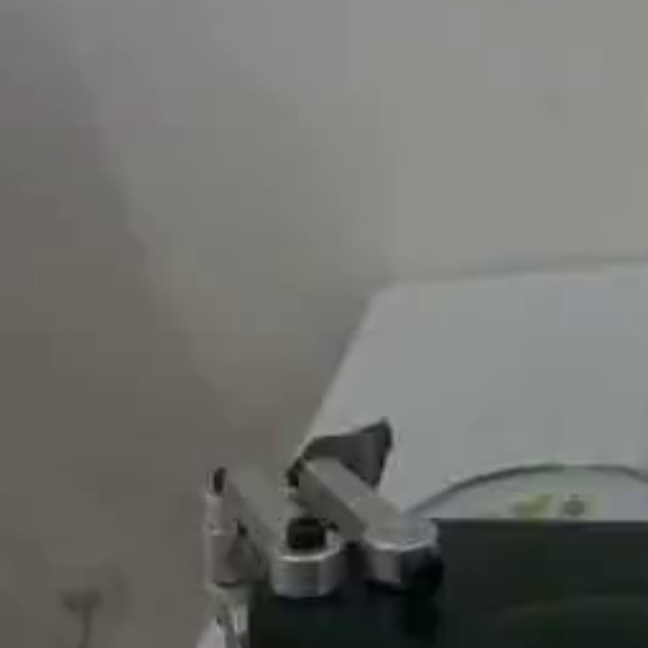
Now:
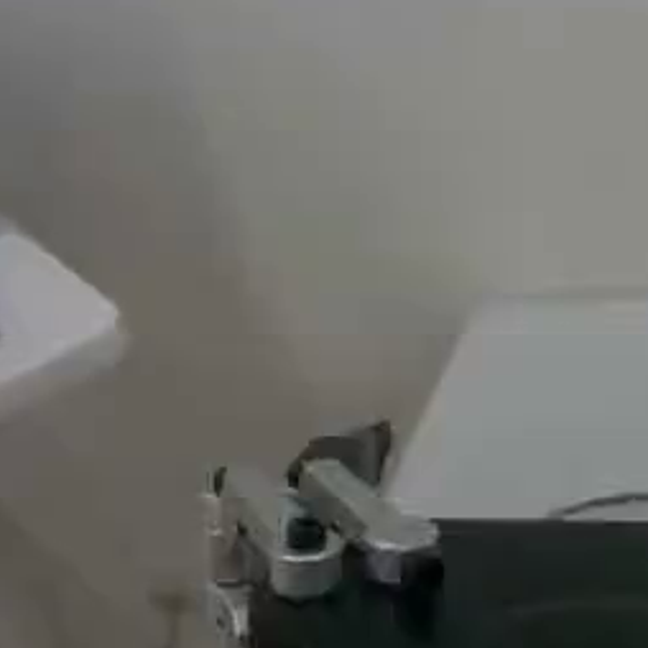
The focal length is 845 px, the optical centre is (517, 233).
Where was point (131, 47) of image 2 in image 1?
[5, 20]
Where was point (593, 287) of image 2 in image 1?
[500, 261]
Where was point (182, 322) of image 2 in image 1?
[76, 311]
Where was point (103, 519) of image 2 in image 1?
[3, 519]
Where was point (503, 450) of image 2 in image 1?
[404, 428]
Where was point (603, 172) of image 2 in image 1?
[505, 144]
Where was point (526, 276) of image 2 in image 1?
[432, 252]
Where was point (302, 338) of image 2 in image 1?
[204, 323]
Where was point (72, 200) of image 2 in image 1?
out of view
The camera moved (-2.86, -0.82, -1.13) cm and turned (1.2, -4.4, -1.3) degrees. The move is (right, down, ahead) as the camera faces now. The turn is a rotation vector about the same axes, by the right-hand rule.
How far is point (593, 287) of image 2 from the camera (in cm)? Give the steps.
In image 1: (500, 261)
Lens distortion: small
With the camera's turn undone = (500, 261) rotated by (-1.2, 4.4, 1.3) degrees = (564, 279)
Shift in x = 564 - 593 = -29 px
Pixels from centre = 564 - 517 = 47 px
Depth = (focal length * move right - pixels from centre * move ahead) / shift = (845 * (-2.86) - 47 * (-1.13)) / (-29) = (-2416.7 - (-53.11)) / (-29) = -2363.59 / (-29) = 81.5 cm
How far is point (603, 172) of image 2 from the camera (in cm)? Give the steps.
In image 1: (505, 144)
Lens distortion: small
With the camera's turn undone = (505, 144) rotated by (-1.2, 4.4, 1.3) degrees = (572, 162)
Shift in x = 572 - 603 = -31 px
Pixels from centre = 572 - 517 = 55 px
Depth = (focal length * move right - pixels from centre * move ahead) / shift = (845 * (-2.86) - 55 * (-1.13)) / (-31) = (-2416.7 - (-62.15)) / (-31) = -2354.55 / (-31) = 76.0 cm
